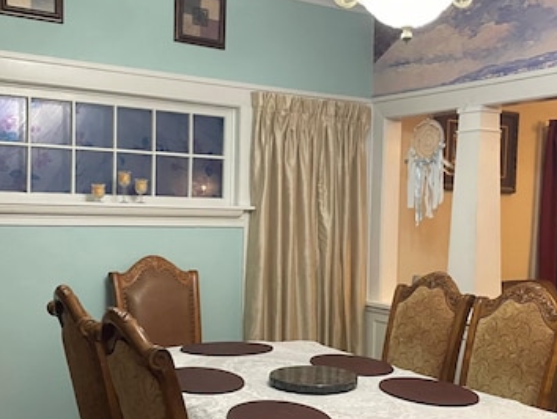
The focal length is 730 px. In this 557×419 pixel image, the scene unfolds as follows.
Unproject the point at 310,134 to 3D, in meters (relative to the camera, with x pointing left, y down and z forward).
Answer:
(-0.19, -0.44, 4.33)

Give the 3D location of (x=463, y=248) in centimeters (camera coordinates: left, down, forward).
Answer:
(-102, 21, 399)

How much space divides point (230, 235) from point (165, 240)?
15.2 inches

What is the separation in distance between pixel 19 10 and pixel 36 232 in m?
1.05

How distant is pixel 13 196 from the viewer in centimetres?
362

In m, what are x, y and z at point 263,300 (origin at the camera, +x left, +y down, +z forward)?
(0.08, 0.52, 4.14)

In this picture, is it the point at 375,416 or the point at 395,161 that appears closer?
the point at 375,416

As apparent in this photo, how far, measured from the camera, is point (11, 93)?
3.62 metres

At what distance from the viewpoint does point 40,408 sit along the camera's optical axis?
364 centimetres

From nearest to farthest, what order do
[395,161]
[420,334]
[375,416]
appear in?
[375,416], [420,334], [395,161]

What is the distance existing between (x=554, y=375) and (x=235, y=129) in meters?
2.30

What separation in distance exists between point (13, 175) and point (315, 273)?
69.2 inches

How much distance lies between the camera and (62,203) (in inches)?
144

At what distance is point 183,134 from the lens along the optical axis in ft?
13.5

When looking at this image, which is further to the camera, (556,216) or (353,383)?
(556,216)

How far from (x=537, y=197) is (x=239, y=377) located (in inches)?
133

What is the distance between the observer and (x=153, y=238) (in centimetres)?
393

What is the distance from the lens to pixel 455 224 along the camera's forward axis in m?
4.05

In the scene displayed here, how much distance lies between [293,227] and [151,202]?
32.6 inches

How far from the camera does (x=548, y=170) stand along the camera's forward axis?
17.2 ft

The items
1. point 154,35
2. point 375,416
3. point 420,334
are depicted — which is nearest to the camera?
point 375,416

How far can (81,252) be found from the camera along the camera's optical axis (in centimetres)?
372

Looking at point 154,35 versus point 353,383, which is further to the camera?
point 154,35
